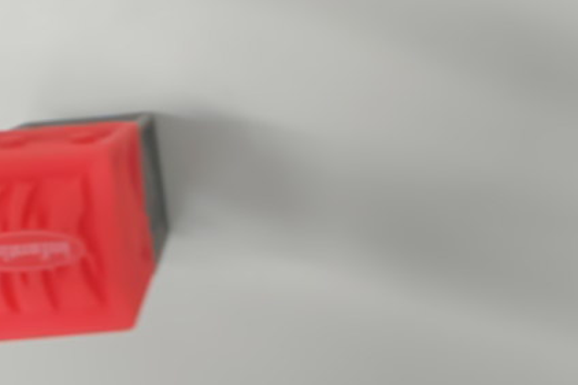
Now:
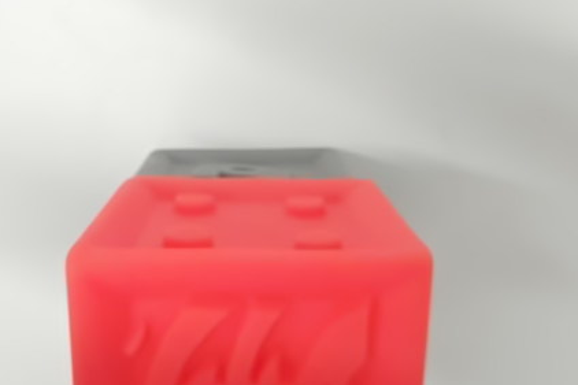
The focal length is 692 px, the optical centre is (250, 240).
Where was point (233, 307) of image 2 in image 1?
[5, 185]
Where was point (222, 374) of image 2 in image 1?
[5, 225]
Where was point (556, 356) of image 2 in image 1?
[338, 248]
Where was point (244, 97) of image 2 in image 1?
[82, 80]
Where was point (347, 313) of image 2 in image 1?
[70, 182]
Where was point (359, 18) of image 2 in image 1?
[153, 16]
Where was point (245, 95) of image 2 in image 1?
[83, 78]
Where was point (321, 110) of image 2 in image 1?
[138, 83]
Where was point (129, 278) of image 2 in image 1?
out of view
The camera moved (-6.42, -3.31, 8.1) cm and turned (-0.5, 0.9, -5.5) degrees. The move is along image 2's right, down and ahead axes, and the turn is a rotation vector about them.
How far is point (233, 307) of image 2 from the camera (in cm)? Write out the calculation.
In image 1: (5, 185)
Lens distortion: small
With the camera's turn undone = (5, 185) rotated by (0.5, -0.9, 5.5) degrees = (-1, 155)
Disparity in x = -1 − 233 = -234 px
Pixels from centre = -1 − 250 = -251 px
Depth = (focal length × move right − pixels from centre × move ahead) / disparity = (692 × (-6.42) − (-251) × 8.1) / (-234) = (-4442.64 − (-2033.1)) / (-234) = -2409.54 / (-234) = 10.3 cm
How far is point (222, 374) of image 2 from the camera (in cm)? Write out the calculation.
In image 1: (5, 225)
Lens distortion: small
With the camera's turn undone = (5, 225) rotated by (0.5, -0.9, 5.5) degrees = (-5, 195)
Disparity in x = -5 − 222 = -227 px
Pixels from centre = -5 − 250 = -255 px
Depth = (focal length × move right − pixels from centre × move ahead) / disparity = (692 × (-6.42) − (-255) × 8.1) / (-227) = (-4442.64 − (-2065.5)) / (-227) = -2377.14 / (-227) = 10.5 cm
